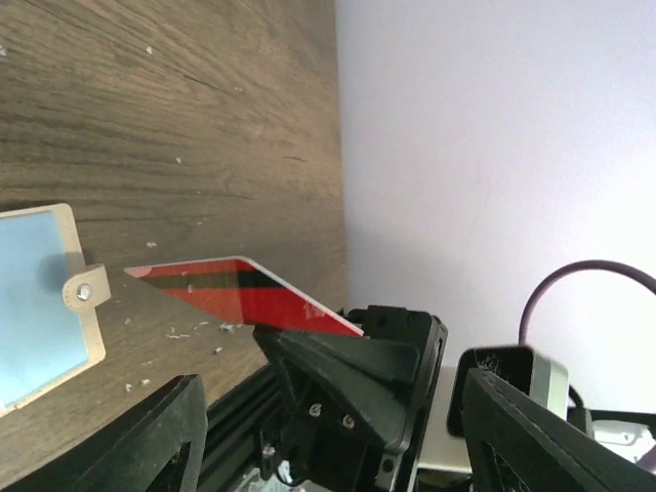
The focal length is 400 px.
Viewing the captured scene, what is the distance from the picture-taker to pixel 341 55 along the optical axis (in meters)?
0.779

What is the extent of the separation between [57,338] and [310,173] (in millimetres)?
425

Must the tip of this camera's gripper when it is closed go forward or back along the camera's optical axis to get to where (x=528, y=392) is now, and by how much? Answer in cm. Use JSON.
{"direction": "forward", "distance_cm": 6.3}

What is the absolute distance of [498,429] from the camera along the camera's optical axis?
0.075 m

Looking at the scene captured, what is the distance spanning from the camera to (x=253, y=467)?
43.7cm

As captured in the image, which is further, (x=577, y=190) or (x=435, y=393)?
(x=577, y=190)

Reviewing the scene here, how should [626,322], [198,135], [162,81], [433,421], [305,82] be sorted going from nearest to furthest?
[433,421] → [162,81] → [198,135] → [305,82] → [626,322]

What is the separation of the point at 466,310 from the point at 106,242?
25.13 inches

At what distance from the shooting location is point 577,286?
2.238 ft

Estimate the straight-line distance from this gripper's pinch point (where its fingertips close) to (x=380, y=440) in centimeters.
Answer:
9.8

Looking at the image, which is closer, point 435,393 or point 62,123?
point 435,393

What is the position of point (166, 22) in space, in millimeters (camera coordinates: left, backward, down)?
(137, -329, -188)

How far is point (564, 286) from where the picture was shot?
0.689 metres

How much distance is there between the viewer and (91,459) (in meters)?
0.058

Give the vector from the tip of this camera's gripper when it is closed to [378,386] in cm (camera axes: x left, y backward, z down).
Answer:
(-2.1, -8.8, 2.8)

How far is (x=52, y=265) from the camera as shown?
0.233 meters

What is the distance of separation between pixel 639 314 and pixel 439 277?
0.326m

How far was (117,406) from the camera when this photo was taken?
0.280 m

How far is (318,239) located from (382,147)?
0.839ft

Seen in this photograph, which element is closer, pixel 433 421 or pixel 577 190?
pixel 433 421

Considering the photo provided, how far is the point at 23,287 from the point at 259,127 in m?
0.311

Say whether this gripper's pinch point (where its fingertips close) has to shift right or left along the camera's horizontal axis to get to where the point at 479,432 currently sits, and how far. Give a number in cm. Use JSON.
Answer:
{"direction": "right", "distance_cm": 3.1}

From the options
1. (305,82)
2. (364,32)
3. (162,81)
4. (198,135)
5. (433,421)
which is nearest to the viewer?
(433,421)

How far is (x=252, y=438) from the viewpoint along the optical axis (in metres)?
0.439

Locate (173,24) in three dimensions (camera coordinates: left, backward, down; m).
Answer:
(0.134, -0.337, -0.191)

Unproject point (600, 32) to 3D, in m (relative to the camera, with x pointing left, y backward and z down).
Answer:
(-0.431, -0.639, -0.350)

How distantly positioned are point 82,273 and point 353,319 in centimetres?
16.2
